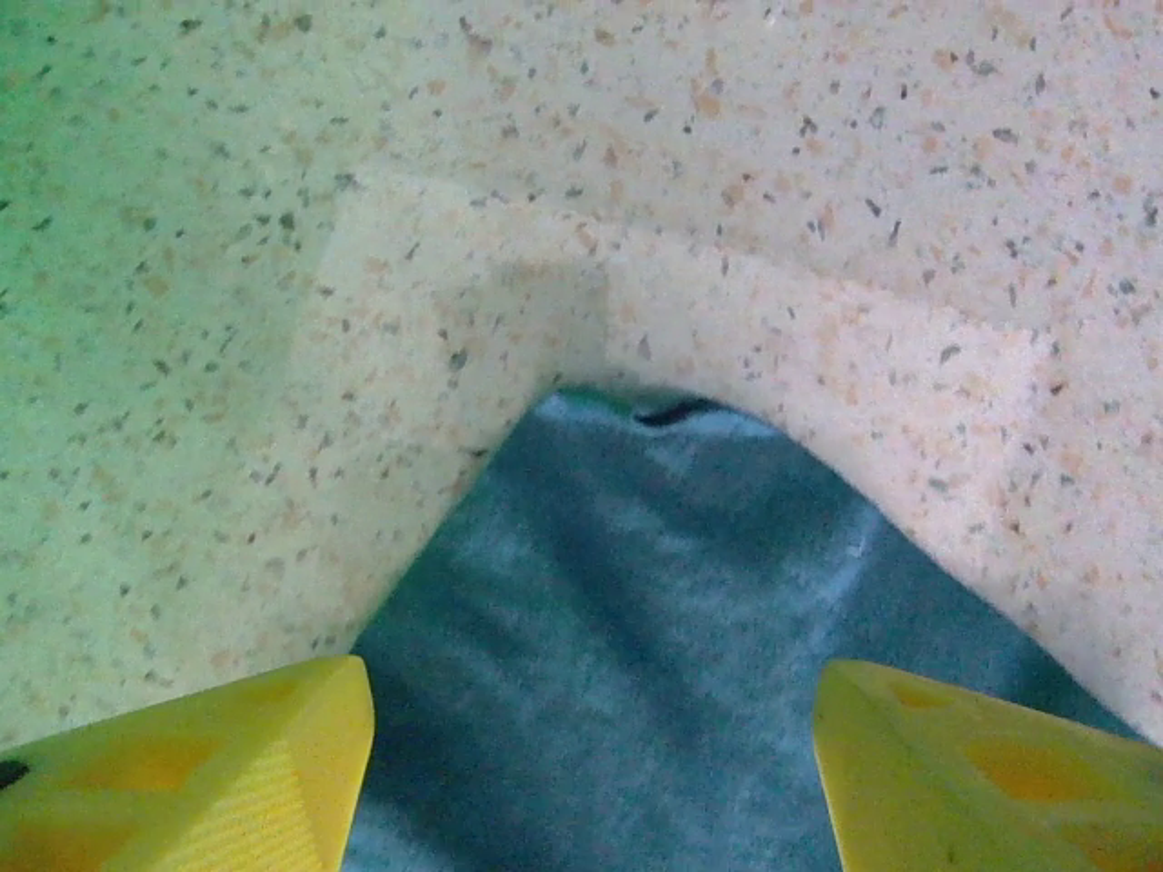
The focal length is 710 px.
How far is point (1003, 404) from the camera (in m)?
0.135
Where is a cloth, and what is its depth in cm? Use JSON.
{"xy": [595, 658], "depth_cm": 13.5}
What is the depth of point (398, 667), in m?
0.132
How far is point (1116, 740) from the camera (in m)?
0.068
